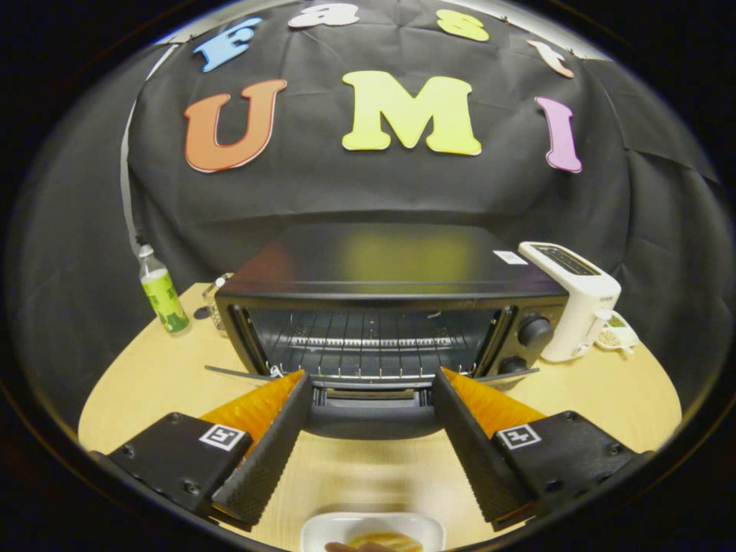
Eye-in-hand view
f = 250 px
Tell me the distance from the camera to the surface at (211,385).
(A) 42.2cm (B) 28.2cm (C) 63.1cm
B

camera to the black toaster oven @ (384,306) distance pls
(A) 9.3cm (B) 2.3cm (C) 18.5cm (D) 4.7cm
C

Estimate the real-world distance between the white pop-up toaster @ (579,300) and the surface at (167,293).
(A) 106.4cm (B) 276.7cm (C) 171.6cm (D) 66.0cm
D

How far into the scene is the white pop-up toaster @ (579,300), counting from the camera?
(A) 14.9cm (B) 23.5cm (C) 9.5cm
B

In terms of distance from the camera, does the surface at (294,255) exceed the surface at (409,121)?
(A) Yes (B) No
B

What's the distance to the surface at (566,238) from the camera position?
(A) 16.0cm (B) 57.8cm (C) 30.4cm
B

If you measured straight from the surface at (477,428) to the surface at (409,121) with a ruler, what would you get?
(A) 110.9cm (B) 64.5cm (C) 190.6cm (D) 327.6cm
B

